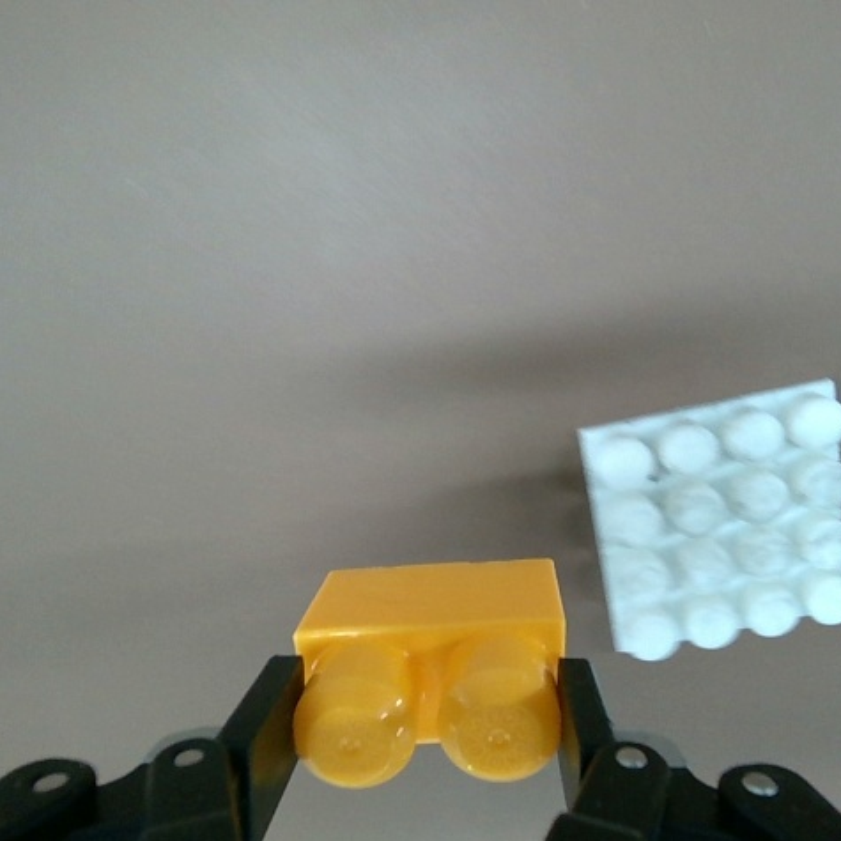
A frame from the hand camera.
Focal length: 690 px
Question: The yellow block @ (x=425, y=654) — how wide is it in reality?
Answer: 5.4 centimetres

